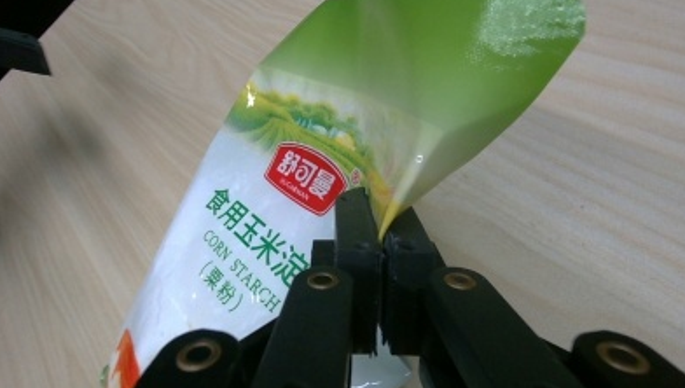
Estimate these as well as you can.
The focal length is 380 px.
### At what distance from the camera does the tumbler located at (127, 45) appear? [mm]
No tumbler visible

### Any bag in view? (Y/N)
Y

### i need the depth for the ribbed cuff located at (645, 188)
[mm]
No ribbed cuff visible

